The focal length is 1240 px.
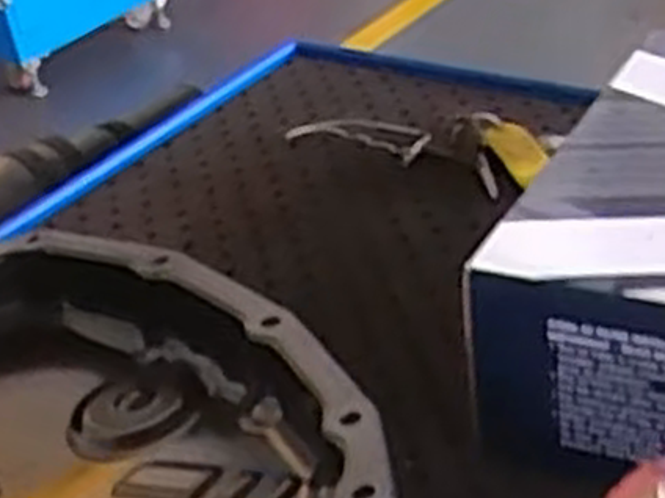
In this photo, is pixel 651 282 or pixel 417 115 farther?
pixel 417 115

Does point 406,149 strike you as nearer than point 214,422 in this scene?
No

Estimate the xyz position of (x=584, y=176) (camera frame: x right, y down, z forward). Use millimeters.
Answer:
(86, -25, 422)

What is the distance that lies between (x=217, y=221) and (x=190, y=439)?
0.184m

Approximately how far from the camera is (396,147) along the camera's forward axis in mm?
628

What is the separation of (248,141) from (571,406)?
31.1 cm

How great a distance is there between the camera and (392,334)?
0.510 m

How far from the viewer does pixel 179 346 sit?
0.485m

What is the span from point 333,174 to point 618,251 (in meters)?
0.262

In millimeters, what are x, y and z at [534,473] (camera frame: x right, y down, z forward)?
(68, 76, 411)

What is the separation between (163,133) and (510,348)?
13.39 inches

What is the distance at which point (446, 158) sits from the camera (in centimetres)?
60.1

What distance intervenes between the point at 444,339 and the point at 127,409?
12.6cm

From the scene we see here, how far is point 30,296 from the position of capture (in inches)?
20.75

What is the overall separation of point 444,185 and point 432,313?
9.0 cm

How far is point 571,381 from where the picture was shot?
38.4 cm

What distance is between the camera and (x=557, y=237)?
0.391 m

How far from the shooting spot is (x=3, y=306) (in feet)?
1.733

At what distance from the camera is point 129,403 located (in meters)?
0.469

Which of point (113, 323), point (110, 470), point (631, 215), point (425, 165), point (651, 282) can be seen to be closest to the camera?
point (651, 282)

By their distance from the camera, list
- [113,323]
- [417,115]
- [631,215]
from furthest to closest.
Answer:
[417,115] → [113,323] → [631,215]

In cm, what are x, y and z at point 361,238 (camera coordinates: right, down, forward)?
(1.3, -0.5, 56.1)

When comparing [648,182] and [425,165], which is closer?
[648,182]
